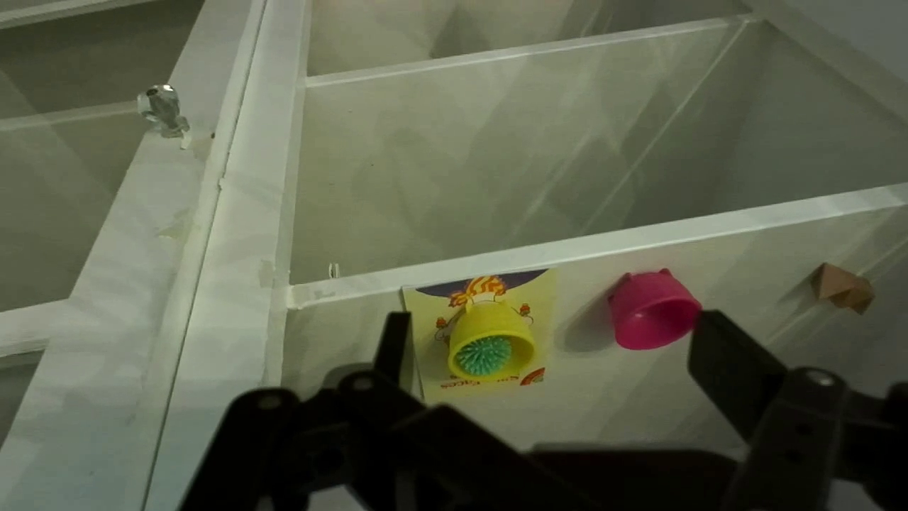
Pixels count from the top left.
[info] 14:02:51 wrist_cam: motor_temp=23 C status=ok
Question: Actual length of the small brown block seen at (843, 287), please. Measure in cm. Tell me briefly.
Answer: It comes to about 5.2 cm.

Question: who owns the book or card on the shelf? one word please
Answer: unknown

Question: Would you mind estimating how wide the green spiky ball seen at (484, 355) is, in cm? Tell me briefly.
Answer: Probably around 3.7 cm.

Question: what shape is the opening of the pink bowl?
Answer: it's round.

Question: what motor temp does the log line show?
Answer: the log shows a motor temp of 23 c.

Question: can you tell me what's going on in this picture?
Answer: a dark robot gripper is in front of a white shelf unit holding a yellow bowl with a spiky green ball in it, a pink bowl and a small brown object, with the yellow bowl sitting on a colorful printed book or card.

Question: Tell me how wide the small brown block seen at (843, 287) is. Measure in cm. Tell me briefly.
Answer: About 2.7 cm.

